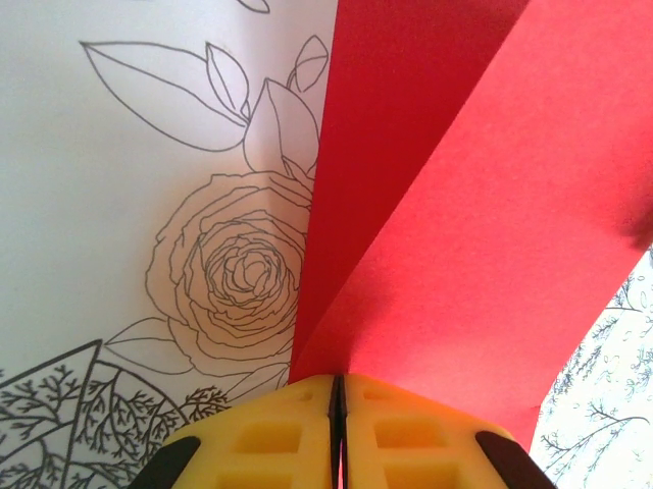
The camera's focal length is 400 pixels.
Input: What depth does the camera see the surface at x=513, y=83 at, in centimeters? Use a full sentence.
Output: The surface at x=513, y=83 sits 6.4 centimeters from the camera.
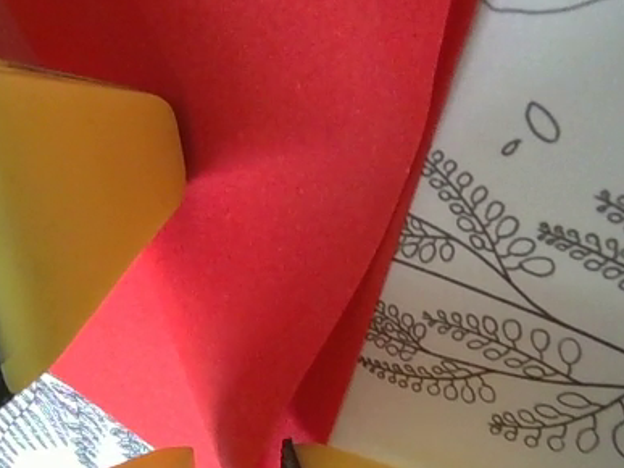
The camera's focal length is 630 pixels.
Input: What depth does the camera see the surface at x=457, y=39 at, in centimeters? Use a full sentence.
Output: The surface at x=457, y=39 sits 6.8 centimeters from the camera.
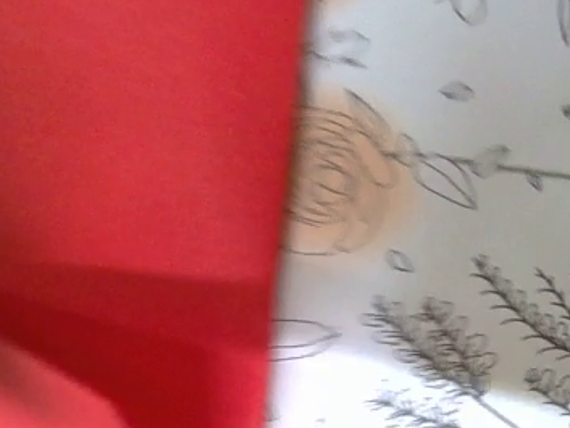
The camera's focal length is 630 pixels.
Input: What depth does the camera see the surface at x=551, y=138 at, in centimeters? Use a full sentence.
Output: The surface at x=551, y=138 sits 10.0 centimeters from the camera.
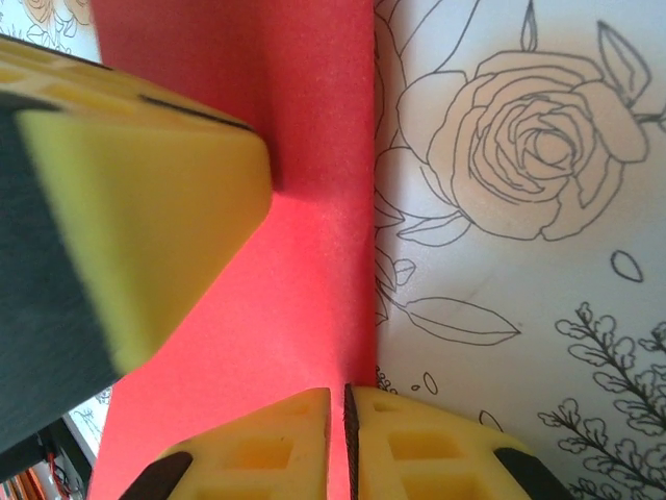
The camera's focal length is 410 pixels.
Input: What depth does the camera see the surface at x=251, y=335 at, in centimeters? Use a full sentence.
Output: The surface at x=251, y=335 sits 10.5 centimeters from the camera.
